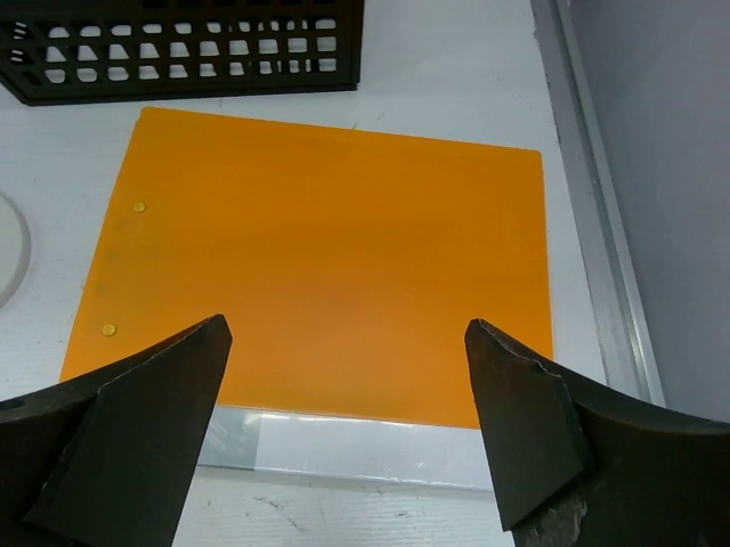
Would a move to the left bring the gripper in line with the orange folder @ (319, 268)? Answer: Yes.
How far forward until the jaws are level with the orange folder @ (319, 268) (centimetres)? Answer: About 11.9 centimetres.
